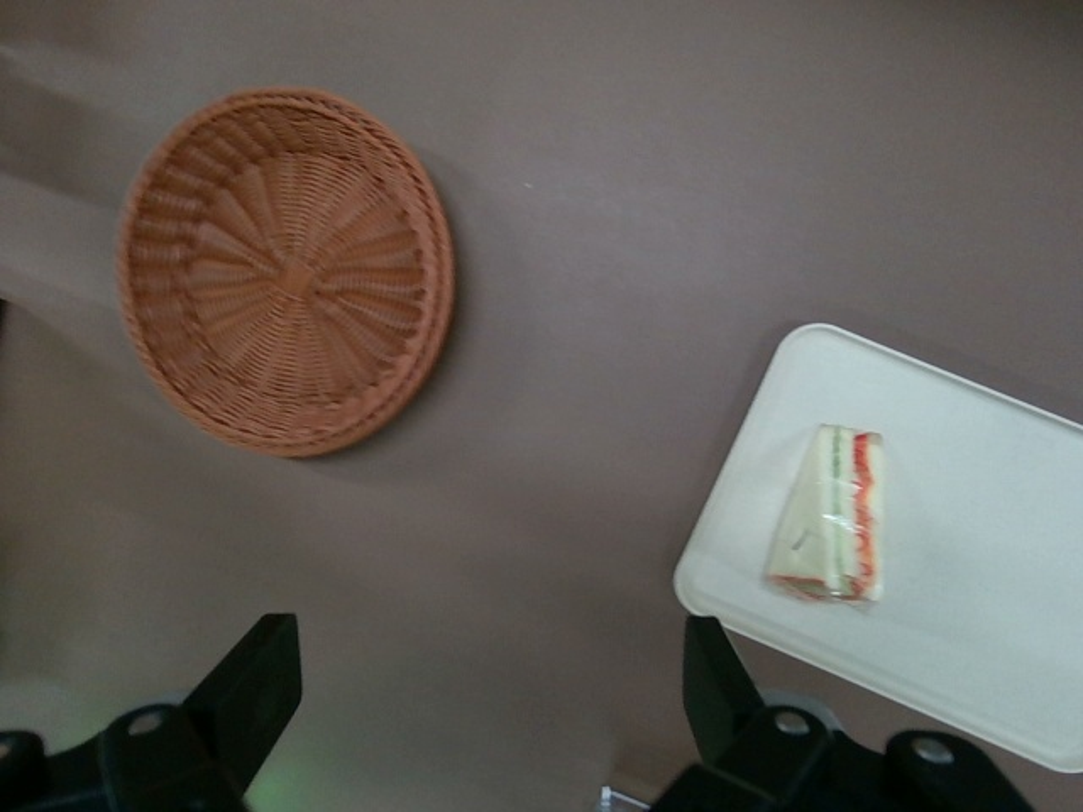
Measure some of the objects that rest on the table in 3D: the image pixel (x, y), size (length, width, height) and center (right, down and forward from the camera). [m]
- brown wicker basket: [286, 271], [0.283, 0.282, 0.056], [-0.208, -0.106, 0.554] m

